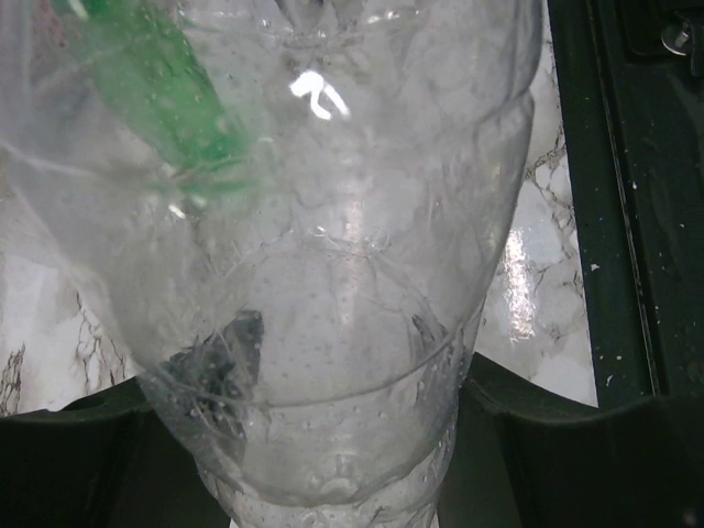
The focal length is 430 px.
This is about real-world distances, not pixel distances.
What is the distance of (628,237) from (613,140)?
0.237 feet

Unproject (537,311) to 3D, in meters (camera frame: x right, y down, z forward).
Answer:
(0.111, 0.026, 0.261)

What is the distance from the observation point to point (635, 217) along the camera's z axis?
275mm

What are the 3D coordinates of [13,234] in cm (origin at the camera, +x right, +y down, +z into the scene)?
(-25.4, -2.6, 31.7)

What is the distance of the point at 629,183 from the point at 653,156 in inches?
0.97

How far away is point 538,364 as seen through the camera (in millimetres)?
252

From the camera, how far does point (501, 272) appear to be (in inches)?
10.66

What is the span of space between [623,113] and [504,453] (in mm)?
318

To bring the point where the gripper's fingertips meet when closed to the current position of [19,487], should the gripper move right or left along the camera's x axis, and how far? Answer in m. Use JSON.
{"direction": "left", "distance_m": 0.031}

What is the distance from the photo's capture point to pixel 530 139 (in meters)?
0.30

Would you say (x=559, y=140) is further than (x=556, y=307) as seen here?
Yes

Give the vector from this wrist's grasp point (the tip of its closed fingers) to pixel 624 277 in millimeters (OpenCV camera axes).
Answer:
(175, -13, 118)

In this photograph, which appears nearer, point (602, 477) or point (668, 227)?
point (602, 477)

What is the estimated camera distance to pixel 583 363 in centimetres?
24.9

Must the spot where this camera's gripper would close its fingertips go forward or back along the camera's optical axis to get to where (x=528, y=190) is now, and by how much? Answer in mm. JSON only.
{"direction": "forward", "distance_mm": 136}

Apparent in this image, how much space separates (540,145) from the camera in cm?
29.4

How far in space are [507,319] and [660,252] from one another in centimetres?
10.5

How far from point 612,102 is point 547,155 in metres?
0.07

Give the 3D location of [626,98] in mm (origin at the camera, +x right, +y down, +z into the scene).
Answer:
(190, -120, 299)

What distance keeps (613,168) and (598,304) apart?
98mm

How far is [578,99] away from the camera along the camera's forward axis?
0.31 m

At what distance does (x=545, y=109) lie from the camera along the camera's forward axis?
0.30 meters

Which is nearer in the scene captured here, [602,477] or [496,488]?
[602,477]

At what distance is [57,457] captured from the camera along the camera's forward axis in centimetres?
5.0

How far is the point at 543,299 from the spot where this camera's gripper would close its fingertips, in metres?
0.17

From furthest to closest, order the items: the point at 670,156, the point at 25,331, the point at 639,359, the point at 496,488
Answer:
the point at 25,331 → the point at 670,156 → the point at 639,359 → the point at 496,488

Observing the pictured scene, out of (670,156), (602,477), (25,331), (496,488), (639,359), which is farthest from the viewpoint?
(25,331)
